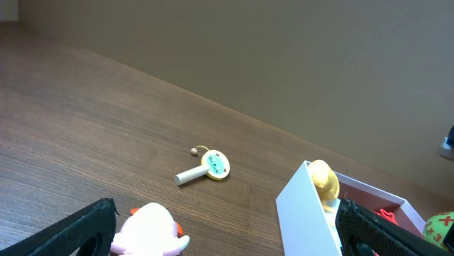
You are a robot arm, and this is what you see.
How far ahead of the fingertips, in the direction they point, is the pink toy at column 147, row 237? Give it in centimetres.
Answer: 7.1 centimetres
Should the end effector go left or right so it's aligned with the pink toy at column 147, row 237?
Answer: Left
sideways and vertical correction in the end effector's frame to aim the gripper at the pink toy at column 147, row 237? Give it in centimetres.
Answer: 7.2 centimetres left, then 10.7 centimetres down
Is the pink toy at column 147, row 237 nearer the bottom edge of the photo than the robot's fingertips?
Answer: Yes
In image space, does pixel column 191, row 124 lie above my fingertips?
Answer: Yes
